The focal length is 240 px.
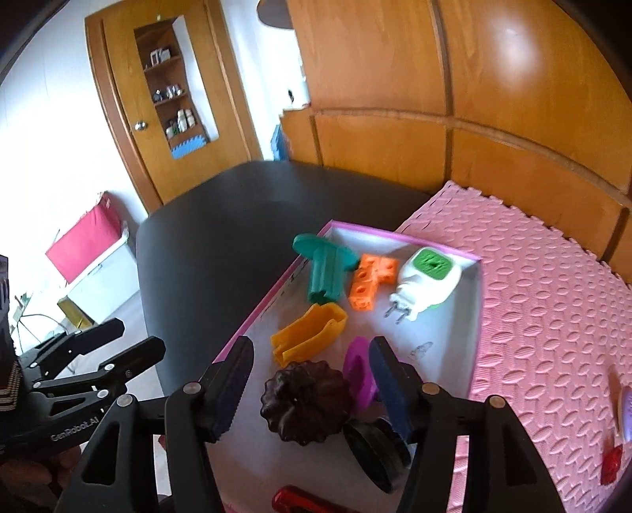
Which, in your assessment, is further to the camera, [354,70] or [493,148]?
[354,70]

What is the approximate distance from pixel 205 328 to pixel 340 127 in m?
0.550

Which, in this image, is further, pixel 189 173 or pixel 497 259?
pixel 189 173

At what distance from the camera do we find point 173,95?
5.215ft

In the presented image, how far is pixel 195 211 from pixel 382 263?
56.0 centimetres

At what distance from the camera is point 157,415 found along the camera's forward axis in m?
0.061

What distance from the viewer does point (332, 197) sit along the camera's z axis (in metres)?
0.482

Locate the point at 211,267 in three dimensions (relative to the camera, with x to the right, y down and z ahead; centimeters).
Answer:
(-16.7, -1.4, 38.7)

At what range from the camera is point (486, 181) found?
0.342m

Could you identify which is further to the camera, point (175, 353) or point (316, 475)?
point (175, 353)

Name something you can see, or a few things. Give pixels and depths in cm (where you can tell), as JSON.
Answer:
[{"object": "teal cup", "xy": [326, 276], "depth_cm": 22.2}, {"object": "black cylinder", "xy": [375, 446], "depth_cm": 10.6}, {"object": "white-and-green plug", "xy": [427, 284], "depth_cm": 19.1}, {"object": "dark brown fluted mould", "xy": [306, 403], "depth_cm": 13.6}, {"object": "pink foam mat", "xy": [553, 316]}, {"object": "pink-rimmed tray", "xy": [476, 316], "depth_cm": 17.8}]

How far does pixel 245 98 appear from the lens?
147.8 cm

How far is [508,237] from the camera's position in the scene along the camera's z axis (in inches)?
10.60

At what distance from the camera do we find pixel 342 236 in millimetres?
293

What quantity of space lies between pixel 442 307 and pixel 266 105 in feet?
5.738

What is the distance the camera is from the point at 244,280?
342 mm

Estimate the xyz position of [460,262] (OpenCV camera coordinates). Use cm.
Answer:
(16.2, -1.5, 22.8)

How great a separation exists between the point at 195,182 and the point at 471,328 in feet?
6.172
